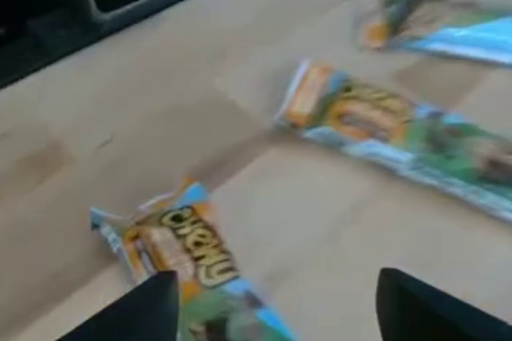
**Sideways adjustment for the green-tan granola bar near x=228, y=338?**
Probably 1.3 cm to the left.

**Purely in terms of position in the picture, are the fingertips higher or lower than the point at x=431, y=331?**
The fingertips are higher in the picture.

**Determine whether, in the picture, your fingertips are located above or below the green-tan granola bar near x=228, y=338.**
The fingertips appear above the green-tan granola bar near x=228, y=338 in the picture.

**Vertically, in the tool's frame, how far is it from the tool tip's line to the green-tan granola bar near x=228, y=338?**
Estimate: 2.2 cm down.

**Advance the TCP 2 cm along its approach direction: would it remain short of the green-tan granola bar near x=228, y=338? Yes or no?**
No.

